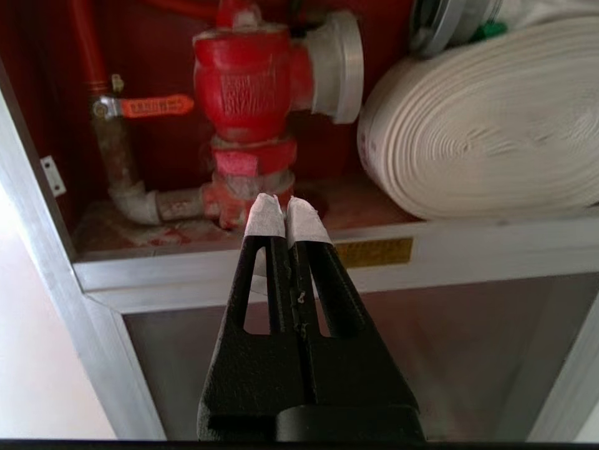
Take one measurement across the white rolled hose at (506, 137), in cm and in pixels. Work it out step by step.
True size ≈ 18.0 cm
Edge pixels: (497, 36), (513, 210)
Size in the image = √((513 − 497)² + (210 − 36)²) = 175 px
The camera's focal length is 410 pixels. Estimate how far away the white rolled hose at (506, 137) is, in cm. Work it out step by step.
Depth = focal length × true size ÷ size in the image = 410 × 18.0 ÷ 175 = 42.2 cm
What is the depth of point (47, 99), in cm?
44.9
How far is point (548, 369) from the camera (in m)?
0.53
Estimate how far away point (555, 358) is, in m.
0.52
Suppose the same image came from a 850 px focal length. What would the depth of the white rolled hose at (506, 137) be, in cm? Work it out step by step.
Depth = focal length × true size ÷ size in the image = 850 × 18.0 ÷ 175 = 87.4 cm
